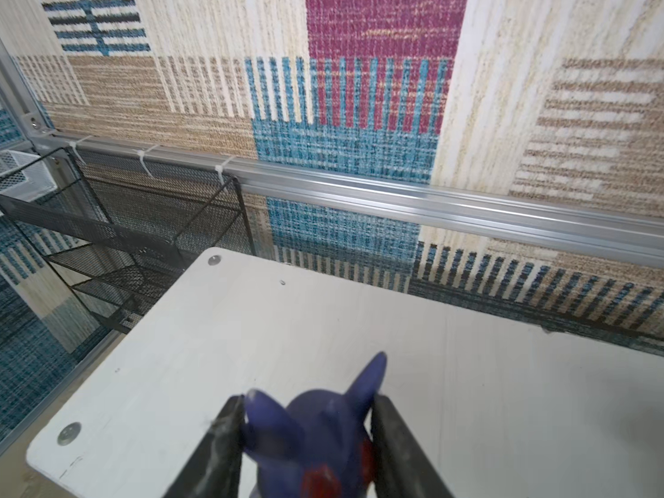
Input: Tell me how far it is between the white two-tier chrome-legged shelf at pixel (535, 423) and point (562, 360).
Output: The distance of the white two-tier chrome-legged shelf at pixel (535, 423) from point (562, 360) is about 5.5 centimeters.
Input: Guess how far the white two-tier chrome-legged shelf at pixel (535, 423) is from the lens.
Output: Looking through the camera, the white two-tier chrome-legged shelf at pixel (535, 423) is about 19.4 centimeters away.
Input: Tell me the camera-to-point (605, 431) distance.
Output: Point (605, 431) appears at a camera distance of 19.2 centimeters.
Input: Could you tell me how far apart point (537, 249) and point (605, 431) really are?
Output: The Euclidean distance from point (537, 249) to point (605, 431) measures 19.6 centimeters.
